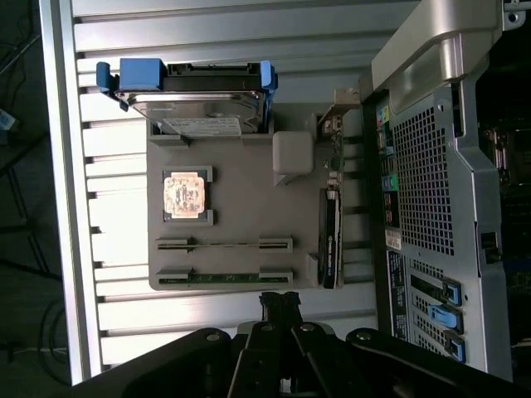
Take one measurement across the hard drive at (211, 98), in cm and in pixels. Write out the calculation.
Actual size ≈ 11.2 cm
Edge pixels: (110, 97), (271, 100)
Size in pixels = √((271 - 110)² + (100 - 97)²) = 161 px
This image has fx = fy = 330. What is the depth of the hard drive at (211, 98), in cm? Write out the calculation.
Depth = focal length · actual size / size in pixels = 330 · 11.2 / 161 = 23.0 cm
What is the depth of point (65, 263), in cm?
36.6
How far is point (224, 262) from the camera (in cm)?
35.8
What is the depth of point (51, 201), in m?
1.113
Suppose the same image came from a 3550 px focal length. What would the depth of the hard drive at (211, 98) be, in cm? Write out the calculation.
Depth = focal length · actual size / size in pixels = 3550 · 11.2 / 161 = 247.0 cm
